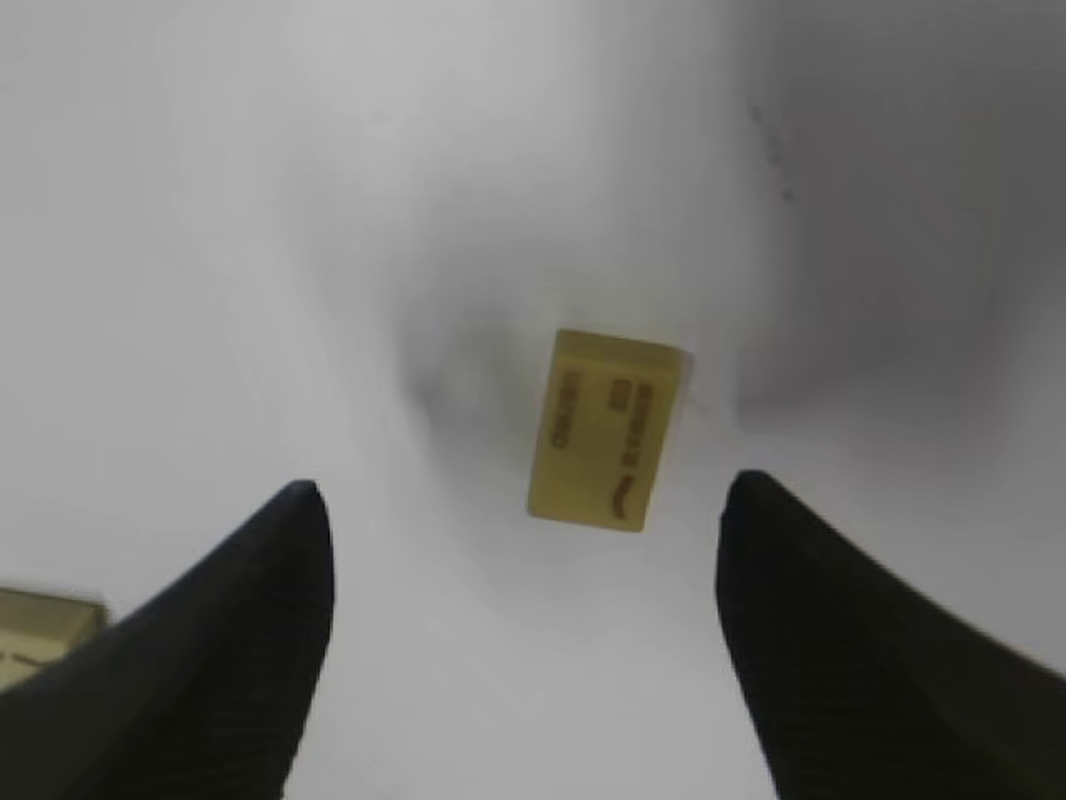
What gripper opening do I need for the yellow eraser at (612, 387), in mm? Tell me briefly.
The true width of the yellow eraser at (612, 387) is 20 mm.
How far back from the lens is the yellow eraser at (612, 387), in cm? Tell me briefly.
Looking through the camera, the yellow eraser at (612, 387) is about 13 cm away.
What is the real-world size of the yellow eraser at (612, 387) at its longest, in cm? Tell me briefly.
Measured along its longest side, the yellow eraser at (612, 387) is about 3 cm.
